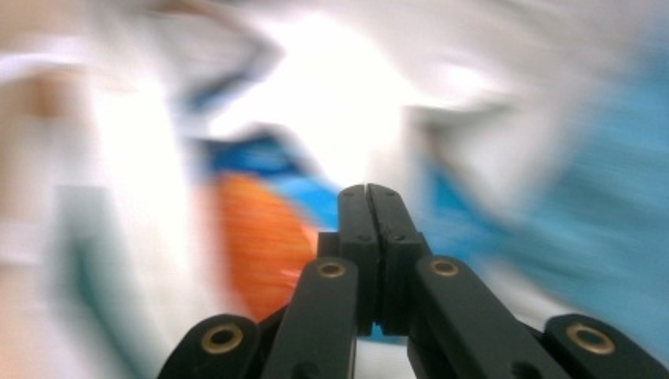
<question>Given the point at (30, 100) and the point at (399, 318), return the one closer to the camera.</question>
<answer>the point at (399, 318)</answer>
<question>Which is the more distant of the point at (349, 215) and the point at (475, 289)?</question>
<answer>the point at (349, 215)</answer>
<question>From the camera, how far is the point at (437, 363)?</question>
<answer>62 mm</answer>
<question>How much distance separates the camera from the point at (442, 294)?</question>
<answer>62 mm</answer>
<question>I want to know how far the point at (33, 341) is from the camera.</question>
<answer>195 mm</answer>
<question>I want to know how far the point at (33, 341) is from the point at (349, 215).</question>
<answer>219 mm</answer>
